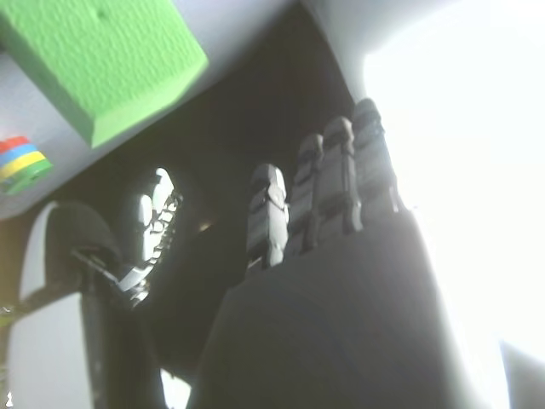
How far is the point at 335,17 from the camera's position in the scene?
1.274 ft

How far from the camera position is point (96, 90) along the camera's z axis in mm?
99

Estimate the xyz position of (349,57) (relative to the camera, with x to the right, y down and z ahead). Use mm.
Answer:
(87, -241, 422)

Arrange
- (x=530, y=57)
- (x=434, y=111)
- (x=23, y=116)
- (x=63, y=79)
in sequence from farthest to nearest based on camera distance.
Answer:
(x=434, y=111), (x=530, y=57), (x=23, y=116), (x=63, y=79)

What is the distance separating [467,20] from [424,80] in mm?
90

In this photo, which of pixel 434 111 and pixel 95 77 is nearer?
pixel 95 77

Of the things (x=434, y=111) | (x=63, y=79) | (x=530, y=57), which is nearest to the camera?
(x=63, y=79)

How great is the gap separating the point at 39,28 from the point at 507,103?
42.4 cm

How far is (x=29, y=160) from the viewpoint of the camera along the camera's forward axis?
0.751ft

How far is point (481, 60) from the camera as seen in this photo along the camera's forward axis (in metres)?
0.32

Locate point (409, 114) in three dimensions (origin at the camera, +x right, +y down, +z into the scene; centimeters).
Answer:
(18.0, -15.8, 42.8)

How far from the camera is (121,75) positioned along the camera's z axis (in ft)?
0.34

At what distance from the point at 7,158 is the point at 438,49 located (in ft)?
1.47

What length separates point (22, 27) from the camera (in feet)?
0.29

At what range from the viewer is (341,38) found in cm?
40.6

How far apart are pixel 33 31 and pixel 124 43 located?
0.03m

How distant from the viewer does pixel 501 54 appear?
302 mm

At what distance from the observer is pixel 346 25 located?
38.4 centimetres

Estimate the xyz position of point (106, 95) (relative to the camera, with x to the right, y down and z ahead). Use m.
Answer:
(-0.067, -0.044, 0.100)

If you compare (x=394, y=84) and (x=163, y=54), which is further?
(x=394, y=84)

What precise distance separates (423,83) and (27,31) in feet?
1.36

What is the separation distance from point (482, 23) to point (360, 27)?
14.5 centimetres

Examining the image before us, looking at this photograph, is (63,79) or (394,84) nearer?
(63,79)
